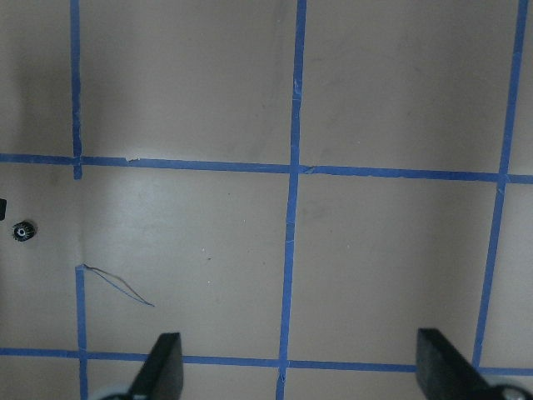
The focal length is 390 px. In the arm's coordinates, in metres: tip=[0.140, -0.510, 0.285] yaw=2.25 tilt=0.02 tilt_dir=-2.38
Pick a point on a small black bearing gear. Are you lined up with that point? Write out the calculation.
Small black bearing gear: at (22, 229)
Spot straight below the gripper: (279, 227)
Offset right in the picture ~ -0.295 m
Offset up in the picture ~ 0.003 m
Picture right, in the arm's axes = (cos(yaw), sin(yaw)) = (cos(2.25), sin(2.25)) = (-0.628, 0.778)
Picture up, in the arm's axes = (-sin(yaw), cos(yaw)) = (-0.778, -0.628)
Move = offset right * picture right + offset up * picture up = -0.295 * (-0.628, 0.778) + 0.003 * (-0.778, -0.628) = (0.183, -0.231) m
Goal = tip + move = (0.140, -0.510) + (0.183, -0.231) = (0.323, -0.741) m
Length of the move = sqrt(0.183**2 + (-0.231)**2) = 0.295 m
Lined up (within 0.02 m)? 0.295 >= 0.02, so no
